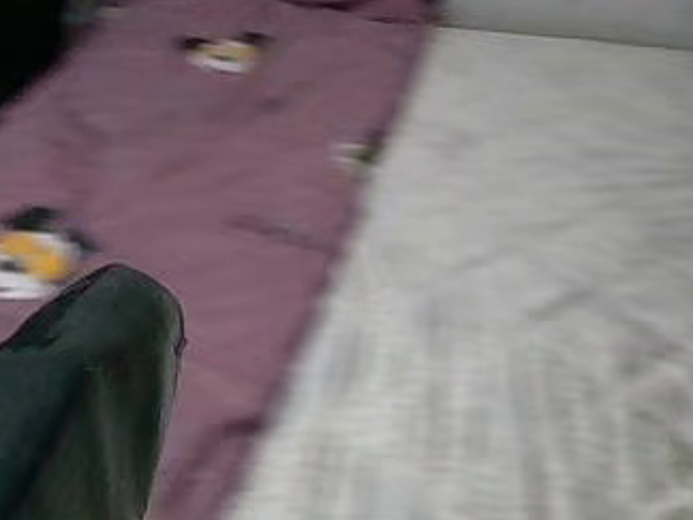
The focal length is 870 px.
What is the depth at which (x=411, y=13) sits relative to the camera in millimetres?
1211

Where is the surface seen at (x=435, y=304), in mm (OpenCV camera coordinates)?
(77, 40, 753)

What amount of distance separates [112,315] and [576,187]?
89.1cm

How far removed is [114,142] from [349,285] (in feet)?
1.086

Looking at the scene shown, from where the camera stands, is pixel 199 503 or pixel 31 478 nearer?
pixel 31 478

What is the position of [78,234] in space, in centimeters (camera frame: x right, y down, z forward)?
(-24.3, -2.3, 80.2)

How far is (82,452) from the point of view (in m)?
0.072

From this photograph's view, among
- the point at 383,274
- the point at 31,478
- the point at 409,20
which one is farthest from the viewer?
the point at 409,20

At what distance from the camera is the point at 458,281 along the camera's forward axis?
78.1 cm

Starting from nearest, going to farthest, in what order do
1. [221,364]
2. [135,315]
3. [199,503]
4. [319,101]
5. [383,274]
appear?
[135,315]
[199,503]
[221,364]
[383,274]
[319,101]

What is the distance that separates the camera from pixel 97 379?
0.074m

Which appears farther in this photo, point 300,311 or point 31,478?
point 300,311

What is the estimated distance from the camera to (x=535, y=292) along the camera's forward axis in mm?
772

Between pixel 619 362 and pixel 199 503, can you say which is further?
pixel 619 362

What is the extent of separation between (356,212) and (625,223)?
0.898ft

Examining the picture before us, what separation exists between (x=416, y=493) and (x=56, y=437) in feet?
1.764

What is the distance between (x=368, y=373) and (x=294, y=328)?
0.072 meters

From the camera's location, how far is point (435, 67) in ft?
3.874

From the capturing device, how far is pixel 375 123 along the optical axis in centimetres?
98.5

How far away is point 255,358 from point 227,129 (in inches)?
14.44

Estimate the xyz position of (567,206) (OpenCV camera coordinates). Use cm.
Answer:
(22.9, -5.5, 89.5)

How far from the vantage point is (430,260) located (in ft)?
2.654

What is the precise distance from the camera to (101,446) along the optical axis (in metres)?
0.077
